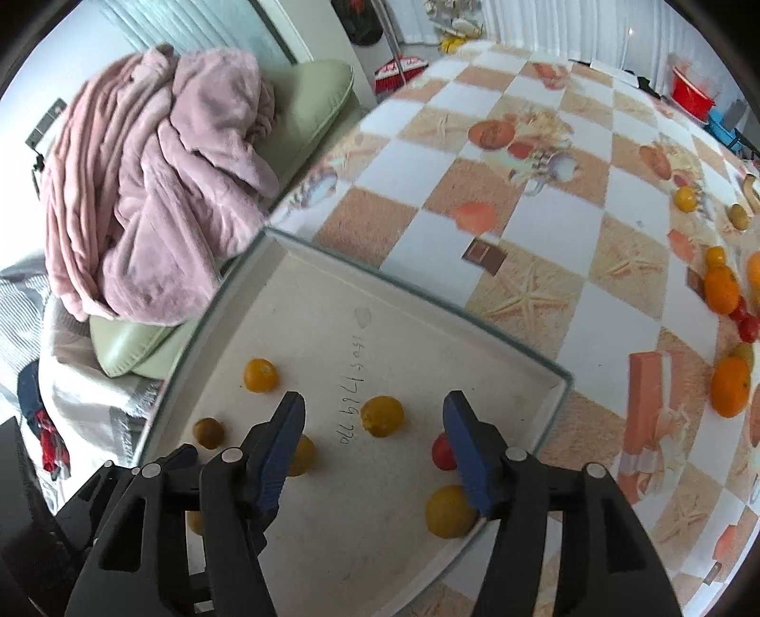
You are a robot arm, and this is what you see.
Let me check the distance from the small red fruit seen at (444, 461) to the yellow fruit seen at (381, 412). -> About 0.040 m
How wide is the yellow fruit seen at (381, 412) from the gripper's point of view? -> About 0.022 m
